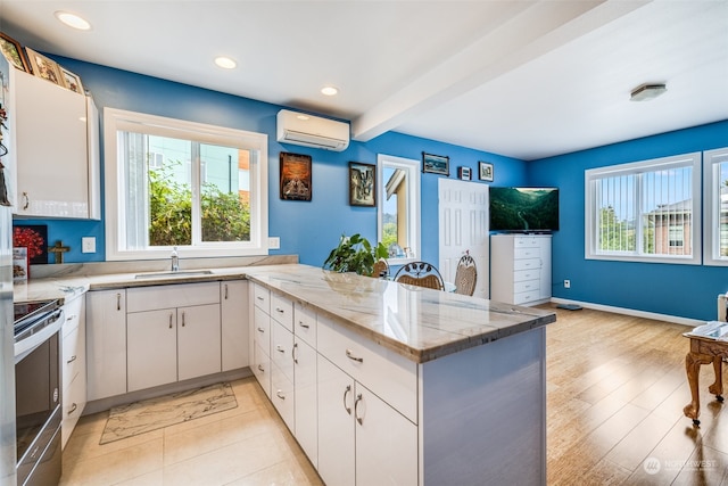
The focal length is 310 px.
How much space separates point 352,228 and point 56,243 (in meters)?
2.51

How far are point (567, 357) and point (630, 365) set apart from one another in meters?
0.48

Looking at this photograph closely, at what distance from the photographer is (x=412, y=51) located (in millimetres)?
2242

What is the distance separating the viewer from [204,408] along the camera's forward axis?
2129 millimetres

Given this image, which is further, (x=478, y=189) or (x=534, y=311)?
(x=478, y=189)

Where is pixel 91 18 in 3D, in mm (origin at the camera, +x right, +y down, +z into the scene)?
(-1663, -1368, 1898)

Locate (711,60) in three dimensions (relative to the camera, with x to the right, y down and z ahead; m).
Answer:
(2.66, -1.40, 2.38)

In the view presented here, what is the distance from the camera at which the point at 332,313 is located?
1.19 meters

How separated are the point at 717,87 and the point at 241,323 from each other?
466cm

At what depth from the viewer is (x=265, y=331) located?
210 centimetres

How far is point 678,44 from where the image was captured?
2.18m

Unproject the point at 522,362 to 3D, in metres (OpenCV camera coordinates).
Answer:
(0.55, 0.41, 1.08)

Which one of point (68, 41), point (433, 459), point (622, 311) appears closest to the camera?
point (433, 459)

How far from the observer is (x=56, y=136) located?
198cm

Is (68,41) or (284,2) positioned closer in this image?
(284,2)

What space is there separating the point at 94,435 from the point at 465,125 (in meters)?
4.37

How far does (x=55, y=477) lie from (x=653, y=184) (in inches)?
256

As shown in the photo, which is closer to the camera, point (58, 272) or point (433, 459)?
point (433, 459)

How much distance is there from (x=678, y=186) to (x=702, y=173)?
310 millimetres

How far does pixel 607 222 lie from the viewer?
16.0 ft

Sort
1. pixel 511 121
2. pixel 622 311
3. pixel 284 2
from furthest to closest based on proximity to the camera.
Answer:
pixel 622 311
pixel 511 121
pixel 284 2

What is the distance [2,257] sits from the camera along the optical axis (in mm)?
782

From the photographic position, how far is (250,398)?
225cm
